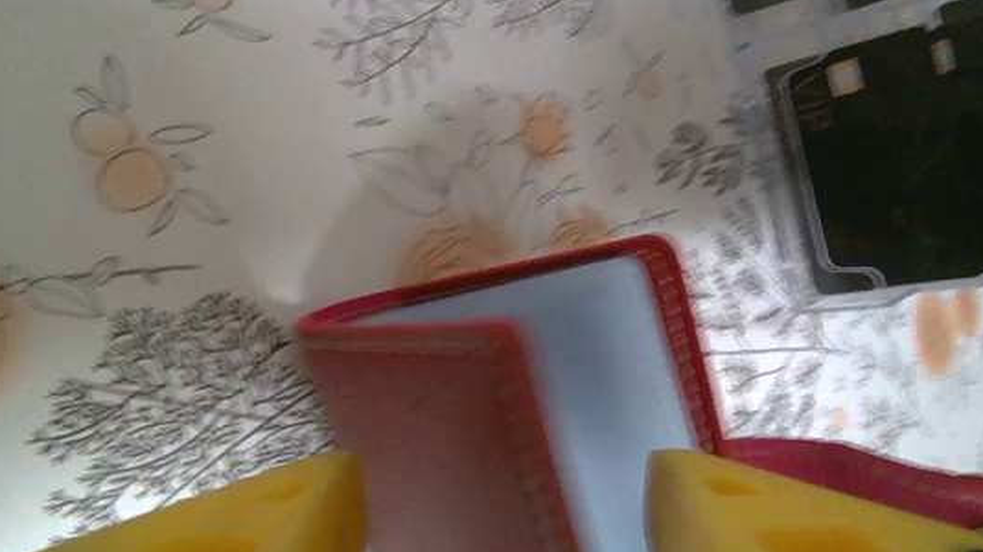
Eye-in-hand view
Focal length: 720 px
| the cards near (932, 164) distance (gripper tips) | 21.0 cm |
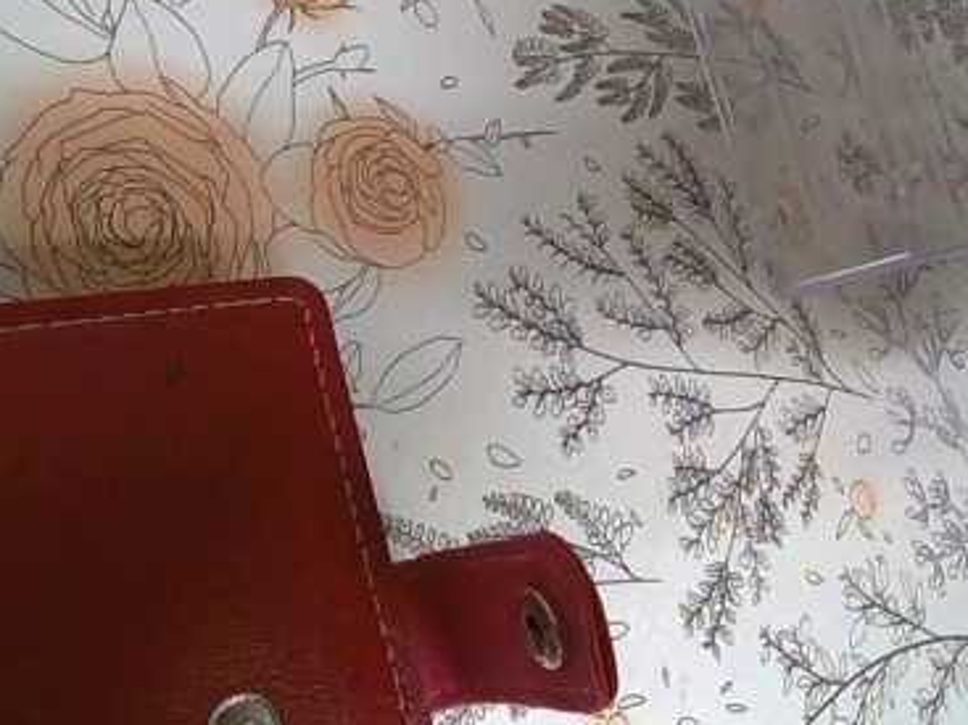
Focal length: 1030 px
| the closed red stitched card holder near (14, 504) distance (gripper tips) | 5.1 cm |
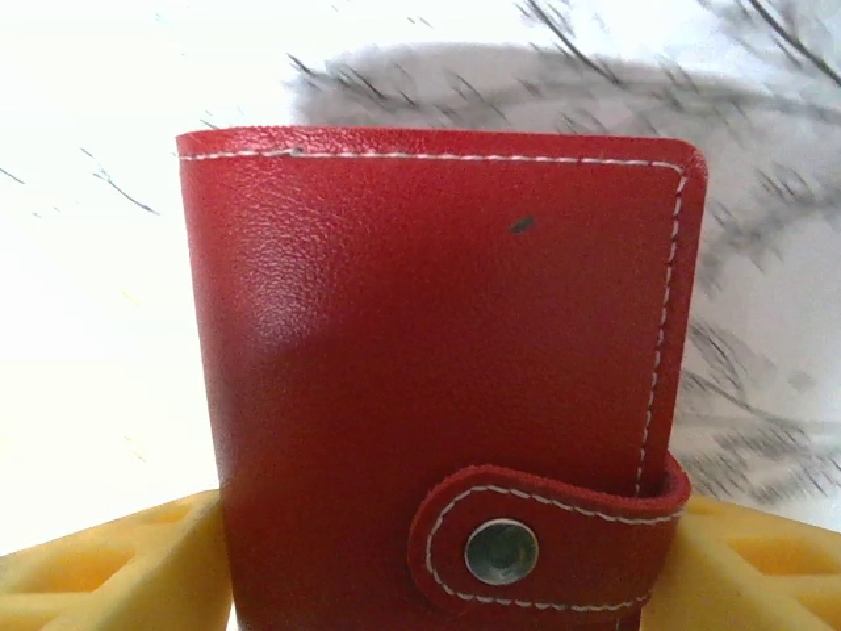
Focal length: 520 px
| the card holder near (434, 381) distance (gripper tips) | 3.9 cm |
